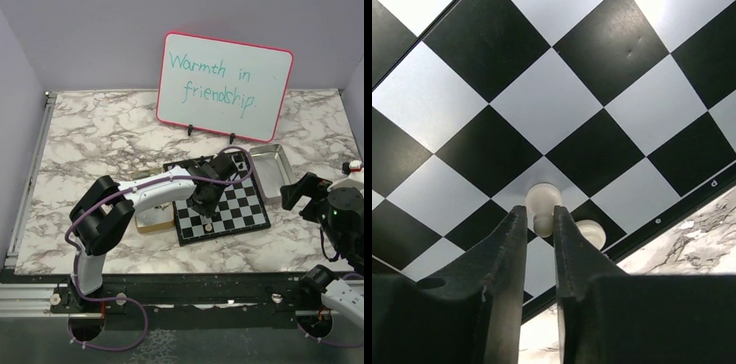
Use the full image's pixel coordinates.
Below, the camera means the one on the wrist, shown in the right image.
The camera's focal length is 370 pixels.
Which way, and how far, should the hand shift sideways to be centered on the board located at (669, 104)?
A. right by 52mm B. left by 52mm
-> A. right by 52mm
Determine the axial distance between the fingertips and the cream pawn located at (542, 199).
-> 7mm.
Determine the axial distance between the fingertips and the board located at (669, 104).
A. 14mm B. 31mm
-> B. 31mm
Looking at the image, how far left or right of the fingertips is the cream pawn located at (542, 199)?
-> Right by 1mm.
